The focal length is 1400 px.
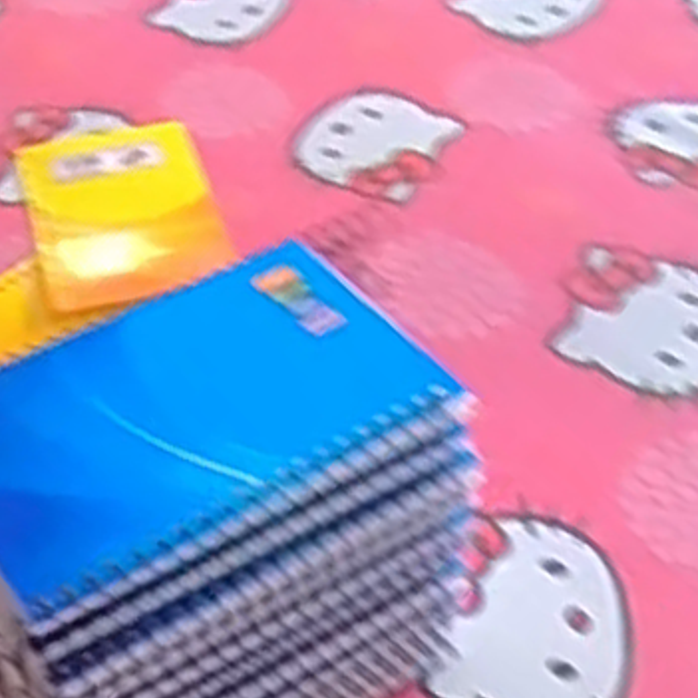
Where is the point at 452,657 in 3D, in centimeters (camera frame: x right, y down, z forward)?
(3.2, 9.7, 45.0)

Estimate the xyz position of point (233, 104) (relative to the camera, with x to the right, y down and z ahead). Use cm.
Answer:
(-5.8, -12.3, 69.9)

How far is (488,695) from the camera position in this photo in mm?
449

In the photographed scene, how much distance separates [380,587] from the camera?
1.318ft

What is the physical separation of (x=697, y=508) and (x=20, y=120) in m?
0.37

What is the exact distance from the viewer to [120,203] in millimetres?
626

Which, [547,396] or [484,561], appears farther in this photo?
[547,396]

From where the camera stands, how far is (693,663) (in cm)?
45.6

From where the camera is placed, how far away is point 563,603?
47.5 centimetres

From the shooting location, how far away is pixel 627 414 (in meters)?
0.53

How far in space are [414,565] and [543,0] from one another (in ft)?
1.46

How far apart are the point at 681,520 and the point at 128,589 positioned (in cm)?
23.1

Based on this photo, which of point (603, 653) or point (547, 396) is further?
point (547, 396)

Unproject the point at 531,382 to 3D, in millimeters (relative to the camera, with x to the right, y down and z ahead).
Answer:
(70, 13, 546)

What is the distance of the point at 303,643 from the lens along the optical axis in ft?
1.30

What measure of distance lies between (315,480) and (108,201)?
0.30m

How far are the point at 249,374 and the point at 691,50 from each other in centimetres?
43.0

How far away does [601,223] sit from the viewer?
0.62 meters

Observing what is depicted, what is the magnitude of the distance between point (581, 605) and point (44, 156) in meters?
0.33

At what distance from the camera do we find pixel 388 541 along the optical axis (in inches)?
15.28
